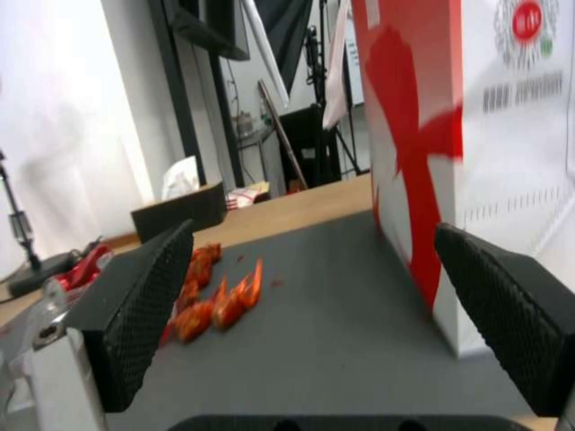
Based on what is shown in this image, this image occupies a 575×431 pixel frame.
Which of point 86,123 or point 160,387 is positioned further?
point 86,123

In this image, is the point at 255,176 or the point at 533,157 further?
the point at 255,176

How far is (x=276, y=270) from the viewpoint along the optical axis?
0.473m

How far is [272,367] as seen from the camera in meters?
0.298

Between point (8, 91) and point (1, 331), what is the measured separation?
55.8cm

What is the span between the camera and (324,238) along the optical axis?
1.725ft

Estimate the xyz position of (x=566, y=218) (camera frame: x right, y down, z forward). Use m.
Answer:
(0.210, 0.003, 0.215)

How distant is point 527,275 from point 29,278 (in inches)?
37.43

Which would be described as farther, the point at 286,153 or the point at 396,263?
the point at 286,153

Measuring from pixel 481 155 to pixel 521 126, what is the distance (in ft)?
0.100

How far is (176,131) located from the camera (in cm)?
103.5

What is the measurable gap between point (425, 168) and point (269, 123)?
2431 millimetres

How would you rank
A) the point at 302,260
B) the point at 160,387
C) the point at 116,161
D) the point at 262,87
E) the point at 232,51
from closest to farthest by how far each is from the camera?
the point at 160,387 → the point at 302,260 → the point at 116,161 → the point at 232,51 → the point at 262,87

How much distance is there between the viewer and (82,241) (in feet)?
2.967

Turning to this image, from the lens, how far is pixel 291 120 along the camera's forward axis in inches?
108.27

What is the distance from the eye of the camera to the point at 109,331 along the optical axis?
2.83 inches

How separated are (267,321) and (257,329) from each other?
0.015m

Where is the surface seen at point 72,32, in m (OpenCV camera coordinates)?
(-0.577, -0.365, 0.766)

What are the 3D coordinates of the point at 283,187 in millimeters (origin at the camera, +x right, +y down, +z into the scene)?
(-45, -195, 2821)

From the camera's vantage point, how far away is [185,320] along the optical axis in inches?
14.41

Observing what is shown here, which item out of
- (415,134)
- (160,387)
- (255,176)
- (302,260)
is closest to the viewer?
(415,134)

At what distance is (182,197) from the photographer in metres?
0.745

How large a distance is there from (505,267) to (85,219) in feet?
3.480
